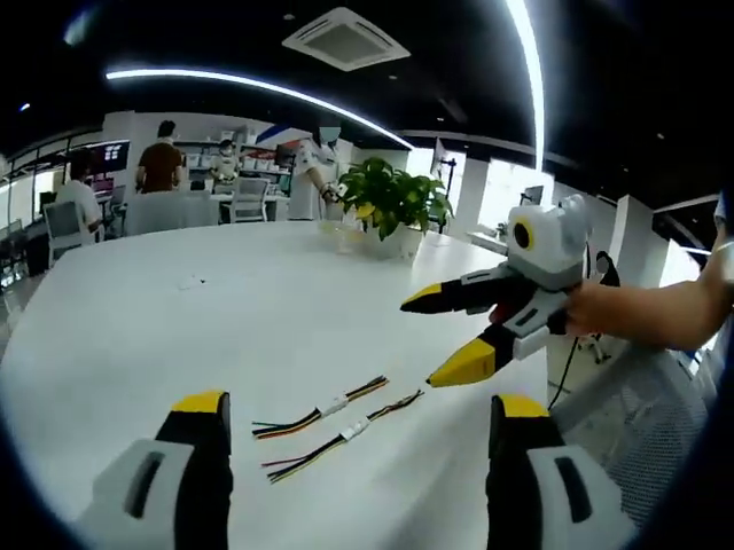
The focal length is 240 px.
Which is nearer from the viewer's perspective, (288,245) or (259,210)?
(288,245)

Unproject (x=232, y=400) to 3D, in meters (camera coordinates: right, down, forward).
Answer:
(-0.130, 0.113, 0.194)

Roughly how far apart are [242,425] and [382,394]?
0.494ft

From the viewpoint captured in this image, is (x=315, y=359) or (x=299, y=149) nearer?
(x=315, y=359)

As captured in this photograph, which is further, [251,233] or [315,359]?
[251,233]

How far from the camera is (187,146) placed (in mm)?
3325

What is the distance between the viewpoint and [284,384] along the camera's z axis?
0.234 m

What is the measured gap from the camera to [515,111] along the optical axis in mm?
2641

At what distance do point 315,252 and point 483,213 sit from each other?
537.6 centimetres

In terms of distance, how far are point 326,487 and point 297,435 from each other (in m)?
0.056

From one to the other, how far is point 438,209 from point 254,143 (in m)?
5.494

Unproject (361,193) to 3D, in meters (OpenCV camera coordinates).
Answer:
(-0.006, -0.284, 0.706)

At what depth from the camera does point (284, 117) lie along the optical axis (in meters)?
4.500

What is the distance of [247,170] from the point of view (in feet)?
14.670

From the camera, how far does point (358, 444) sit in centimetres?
18.3

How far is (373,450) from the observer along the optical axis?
178 mm

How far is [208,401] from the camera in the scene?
0.079 metres

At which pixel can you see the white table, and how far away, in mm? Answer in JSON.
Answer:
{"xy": [229, 309], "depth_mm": 342}
